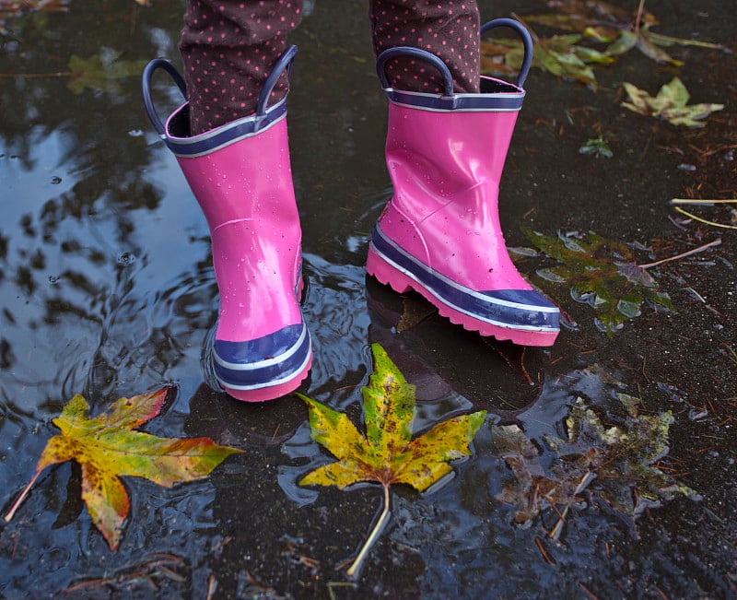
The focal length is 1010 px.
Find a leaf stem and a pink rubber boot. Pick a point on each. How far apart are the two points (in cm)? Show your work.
Leaf stem: at (371, 535), depth ~ 68.1 cm
Pink rubber boot: at (248, 240), depth ~ 77.7 cm
Gap in the image plane ~ 22.7 cm
Depth gap = 77.7 - 68.1 = 9.6 cm
Total distance = sqrt(gap in the image plane**2 + depth gap**2) = sqrt(22.7**2 + 9.6**2) = 24.6 cm
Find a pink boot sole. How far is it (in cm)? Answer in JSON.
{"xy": [449, 311], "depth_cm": 82.9}
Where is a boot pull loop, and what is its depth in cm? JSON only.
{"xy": [415, 55], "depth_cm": 76.0}
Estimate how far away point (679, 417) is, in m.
0.769
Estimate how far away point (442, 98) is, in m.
0.780
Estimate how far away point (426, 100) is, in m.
0.788
